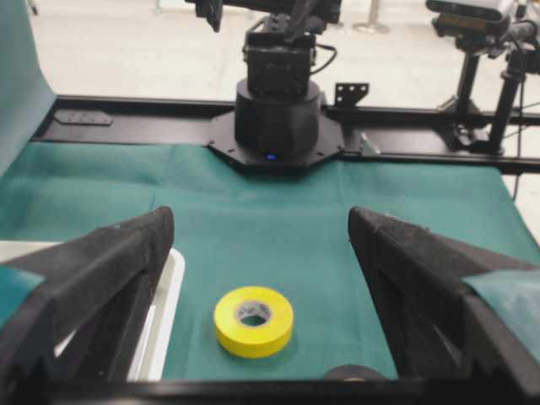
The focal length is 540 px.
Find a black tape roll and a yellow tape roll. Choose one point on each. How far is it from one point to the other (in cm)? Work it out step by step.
Black tape roll: at (351, 373), depth ≈ 45.1 cm
Yellow tape roll: at (254, 316), depth ≈ 52.7 cm
Difference in the image plane ≈ 8.8 cm
Depth difference = 52.7 - 45.1 = 7.6 cm
Straight-line distance = sqrt(difference in the image plane^2 + depth difference^2) = sqrt(8.8^2 + 7.6^2) = 11.6 cm
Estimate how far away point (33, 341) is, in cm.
9.0
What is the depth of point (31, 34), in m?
0.878
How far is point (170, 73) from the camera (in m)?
3.043
